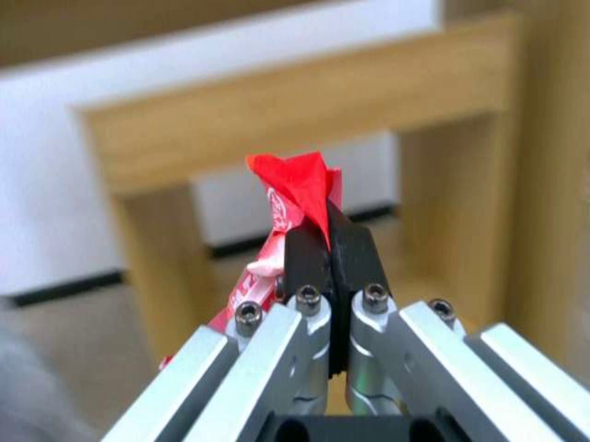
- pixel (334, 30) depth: 91.8 cm.
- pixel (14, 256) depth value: 96.3 cm.
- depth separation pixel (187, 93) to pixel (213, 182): 63.0 cm.
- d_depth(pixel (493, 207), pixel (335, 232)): 32.6 cm.
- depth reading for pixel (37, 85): 84.3 cm.
